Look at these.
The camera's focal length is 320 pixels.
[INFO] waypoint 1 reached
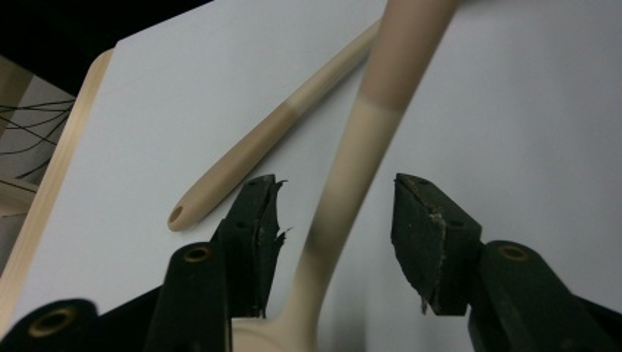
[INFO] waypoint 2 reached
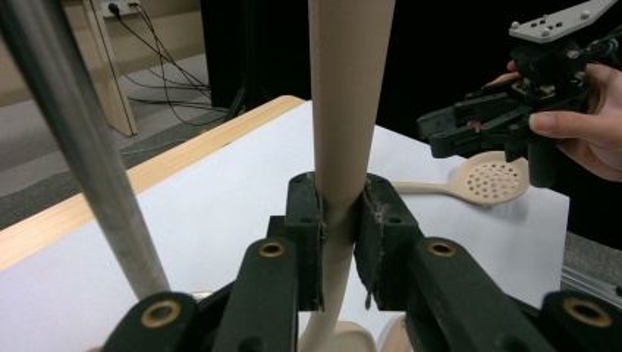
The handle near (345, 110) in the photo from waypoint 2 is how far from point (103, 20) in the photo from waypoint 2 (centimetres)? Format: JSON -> {"result_cm": 165.7}
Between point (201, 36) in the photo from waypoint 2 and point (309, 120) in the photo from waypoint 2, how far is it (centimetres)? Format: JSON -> {"result_cm": 137.8}
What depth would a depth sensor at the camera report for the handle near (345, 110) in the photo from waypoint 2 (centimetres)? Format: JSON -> {"result_cm": 7.2}
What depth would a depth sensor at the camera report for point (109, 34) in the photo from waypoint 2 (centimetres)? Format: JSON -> {"result_cm": 137.5}
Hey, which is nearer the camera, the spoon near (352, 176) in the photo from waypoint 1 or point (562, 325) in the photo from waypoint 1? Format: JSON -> {"result": "point (562, 325) in the photo from waypoint 1"}
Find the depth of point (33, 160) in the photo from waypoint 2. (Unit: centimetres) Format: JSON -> {"result_cm": 145.8}
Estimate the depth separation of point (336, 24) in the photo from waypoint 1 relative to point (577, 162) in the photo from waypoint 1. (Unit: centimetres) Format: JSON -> {"result_cm": 10.0}
